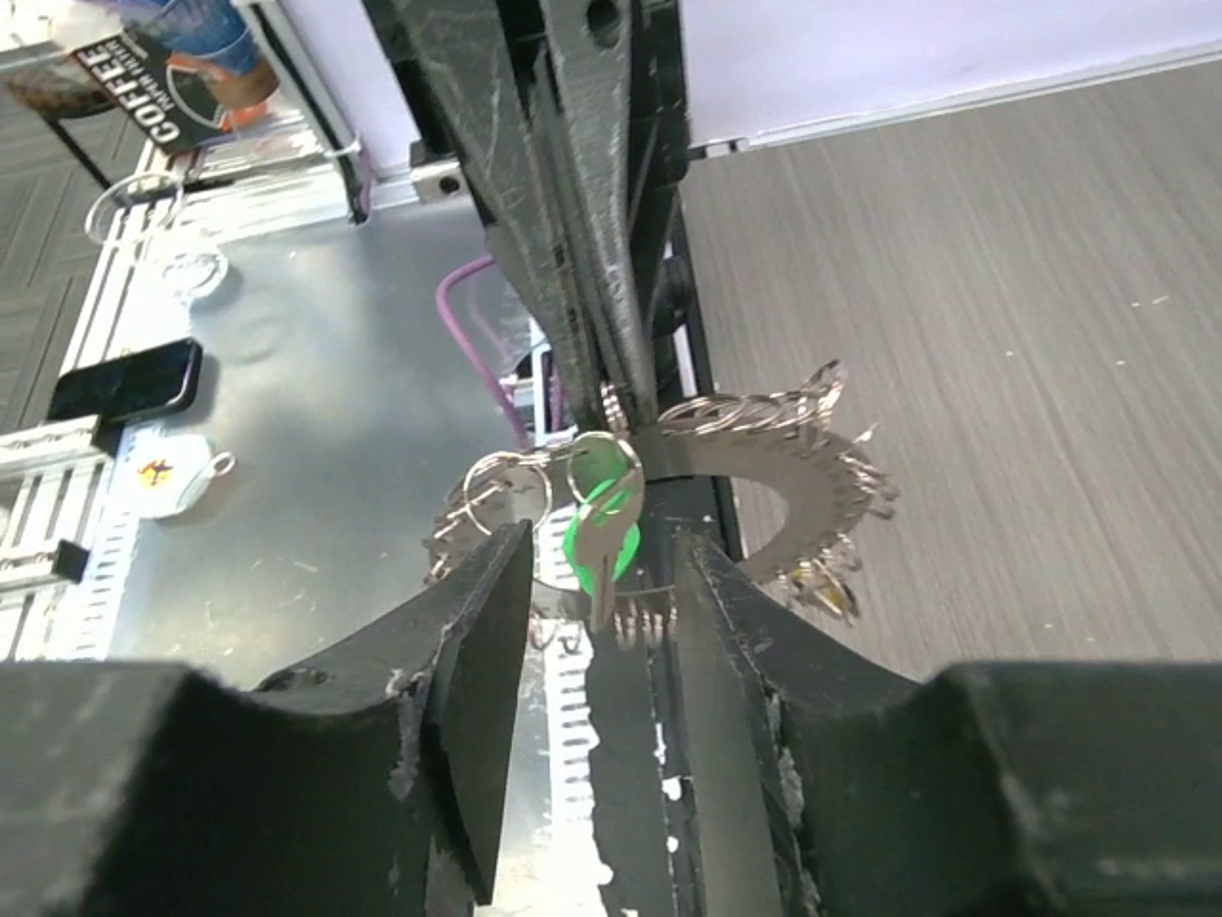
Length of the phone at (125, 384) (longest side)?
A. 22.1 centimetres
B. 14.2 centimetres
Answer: B.
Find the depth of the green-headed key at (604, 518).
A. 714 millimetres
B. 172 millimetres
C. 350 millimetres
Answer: B.
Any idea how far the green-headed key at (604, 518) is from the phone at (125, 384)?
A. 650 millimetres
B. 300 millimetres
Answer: A.
